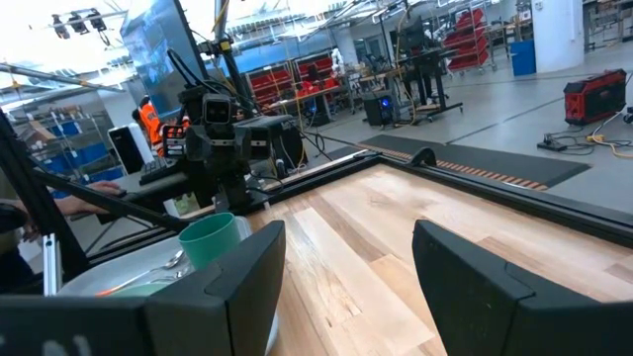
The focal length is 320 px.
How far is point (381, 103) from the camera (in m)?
5.247
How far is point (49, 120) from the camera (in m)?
4.515
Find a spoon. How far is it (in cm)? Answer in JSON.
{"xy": [174, 260], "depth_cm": 58.7}
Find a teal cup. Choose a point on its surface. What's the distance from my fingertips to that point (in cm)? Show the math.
Where the fingertips would meet: pixel (350, 234), depth: about 10.9 cm
Teal cup: pixel (210, 236), depth: about 41.1 cm
Ahead = object depth - fingertip depth = 41.1 - 10.9 = 30.2 cm
Right of the fingertips: about -15.1 cm
Down from the fingertips: about 5.5 cm
Straight-line distance = sqrt(ahead^2 + right^2 + down^2) = sqrt(30.2^2 + (-15.1)^2 + 5.5^2) = 34.2 cm
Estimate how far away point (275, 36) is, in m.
5.127
